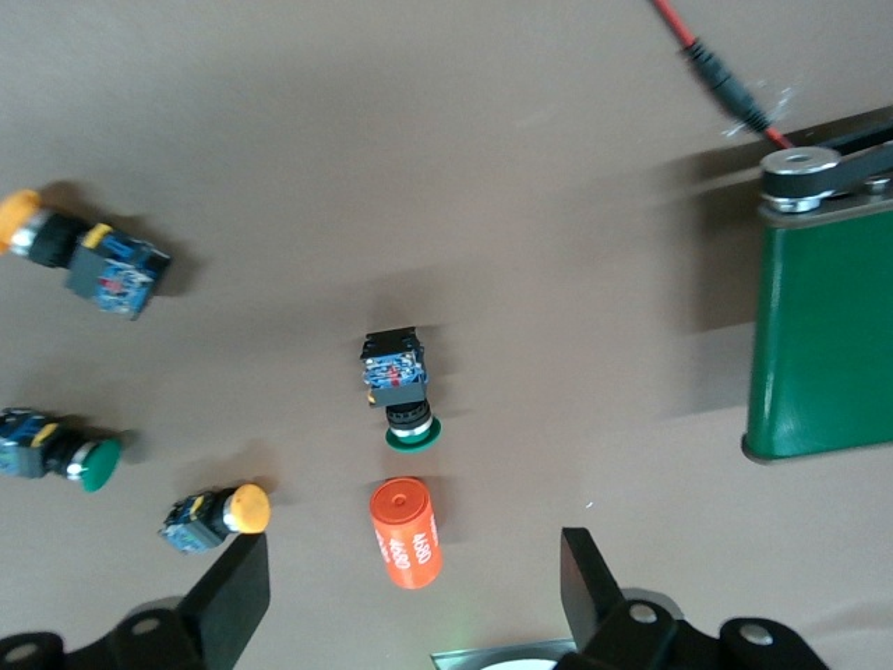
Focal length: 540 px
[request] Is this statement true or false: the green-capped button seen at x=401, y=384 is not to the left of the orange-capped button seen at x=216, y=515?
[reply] True
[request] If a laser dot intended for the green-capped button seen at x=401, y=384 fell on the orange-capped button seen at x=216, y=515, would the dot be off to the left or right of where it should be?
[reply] Left
